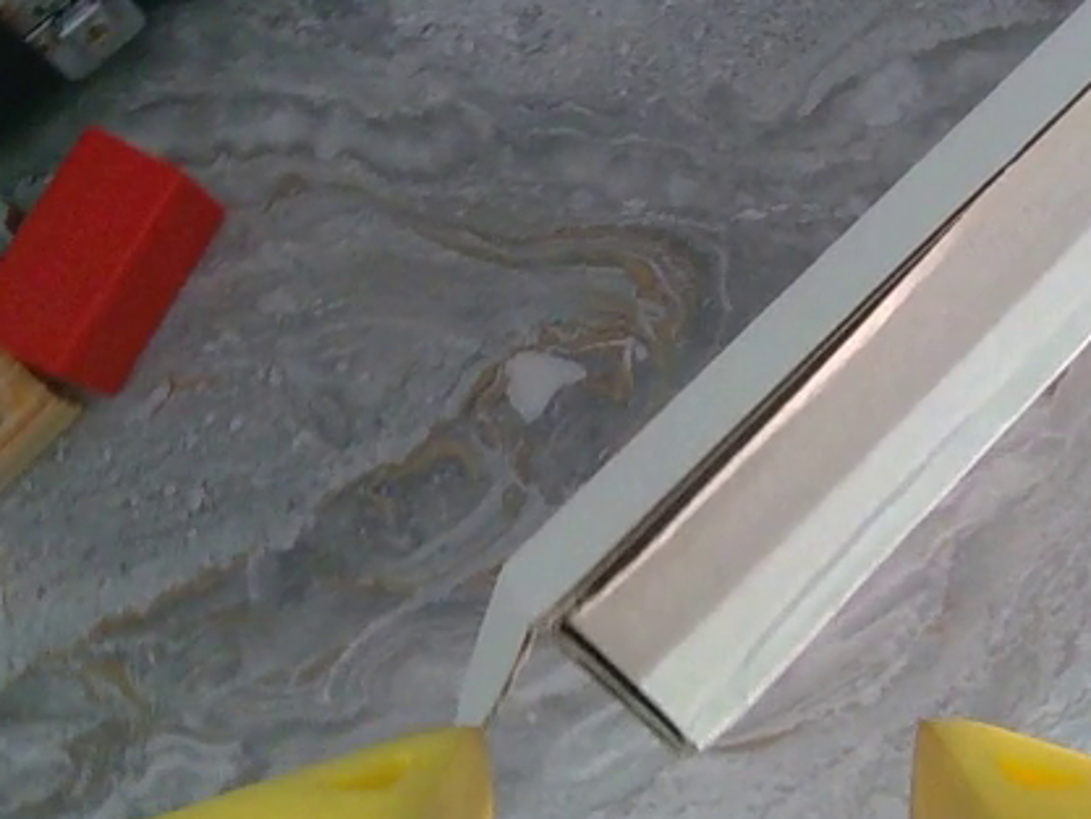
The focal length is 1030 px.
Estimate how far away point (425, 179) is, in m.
0.294
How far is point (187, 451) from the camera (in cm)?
27.7
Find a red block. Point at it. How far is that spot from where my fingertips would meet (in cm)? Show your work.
Where the fingertips would meet: pixel (697, 780), depth ≈ 9.3 cm
Red block: pixel (113, 236), depth ≈ 25.6 cm
Ahead = object depth - fingertip depth = 25.6 - 9.3 = 16.3 cm
Right of the fingertips ≈ -14.4 cm
Down from the fingertips ≈ -7.4 cm
Straight-line distance = √(ahead² + right² + down²) = √(16.3² + (-14.4)² + (-7.4)²) = 23.0 cm
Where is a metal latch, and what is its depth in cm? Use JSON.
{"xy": [69, 6], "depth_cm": 26.0}
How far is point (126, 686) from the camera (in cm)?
26.6
